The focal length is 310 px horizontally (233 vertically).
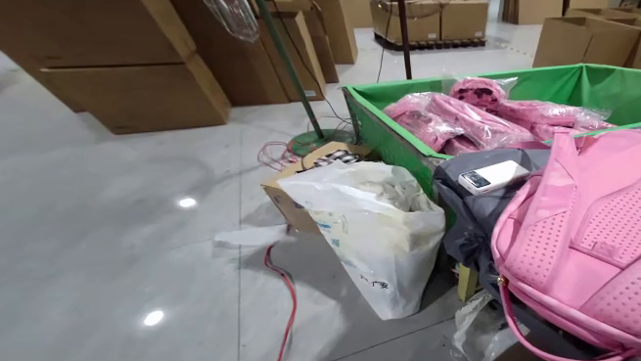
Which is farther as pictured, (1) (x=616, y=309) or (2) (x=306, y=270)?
(2) (x=306, y=270)

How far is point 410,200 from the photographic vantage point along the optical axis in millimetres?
894

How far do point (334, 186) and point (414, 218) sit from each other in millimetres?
233

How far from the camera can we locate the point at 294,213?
1.49 m

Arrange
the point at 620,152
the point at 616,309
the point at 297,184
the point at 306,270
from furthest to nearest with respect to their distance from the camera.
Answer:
the point at 306,270, the point at 297,184, the point at 620,152, the point at 616,309

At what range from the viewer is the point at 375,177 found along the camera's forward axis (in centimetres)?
96.9

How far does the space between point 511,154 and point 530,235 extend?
1.313ft

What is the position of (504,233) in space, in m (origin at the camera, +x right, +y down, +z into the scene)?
(0.227, 0.091, 0.348)

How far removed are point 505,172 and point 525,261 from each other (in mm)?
334

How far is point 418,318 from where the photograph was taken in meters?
0.99

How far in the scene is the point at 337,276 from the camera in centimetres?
127.5

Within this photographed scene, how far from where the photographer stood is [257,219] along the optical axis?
1721mm

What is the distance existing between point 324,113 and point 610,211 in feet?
6.71

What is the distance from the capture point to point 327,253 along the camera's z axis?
141.5 cm

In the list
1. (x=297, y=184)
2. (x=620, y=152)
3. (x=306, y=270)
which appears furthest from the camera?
(x=306, y=270)

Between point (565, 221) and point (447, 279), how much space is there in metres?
0.89

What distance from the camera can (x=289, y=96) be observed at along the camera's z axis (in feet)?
9.66

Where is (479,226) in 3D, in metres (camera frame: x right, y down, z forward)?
(0.270, 0.111, 0.503)

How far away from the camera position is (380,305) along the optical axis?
3.227ft

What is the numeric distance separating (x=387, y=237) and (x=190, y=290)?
95.3 cm

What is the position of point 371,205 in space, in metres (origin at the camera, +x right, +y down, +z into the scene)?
(0.114, 0.082, 0.776)
